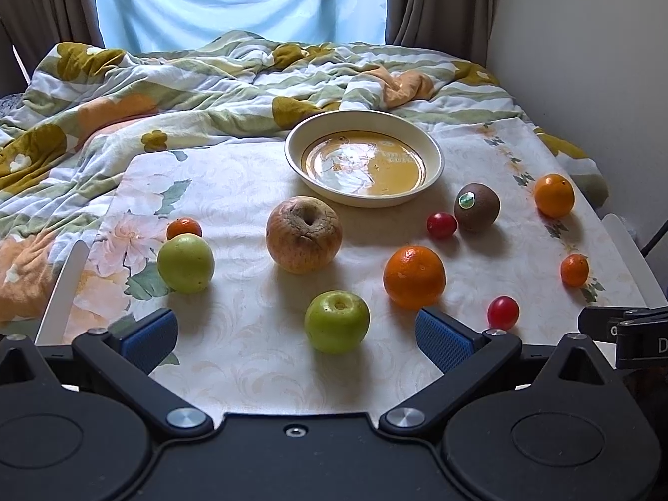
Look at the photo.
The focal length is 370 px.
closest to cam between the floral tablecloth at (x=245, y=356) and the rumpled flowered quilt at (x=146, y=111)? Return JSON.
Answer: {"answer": "floral tablecloth"}
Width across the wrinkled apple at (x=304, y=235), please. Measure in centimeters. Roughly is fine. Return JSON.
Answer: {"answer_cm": 7}
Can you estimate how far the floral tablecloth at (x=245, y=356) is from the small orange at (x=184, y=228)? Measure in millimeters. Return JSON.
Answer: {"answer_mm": 143}
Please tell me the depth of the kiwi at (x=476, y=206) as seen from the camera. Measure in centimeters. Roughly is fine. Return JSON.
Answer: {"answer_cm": 36}
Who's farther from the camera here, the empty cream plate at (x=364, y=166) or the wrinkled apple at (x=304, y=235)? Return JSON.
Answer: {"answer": "empty cream plate"}
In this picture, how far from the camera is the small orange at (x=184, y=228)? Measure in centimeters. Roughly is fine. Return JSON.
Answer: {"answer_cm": 36}
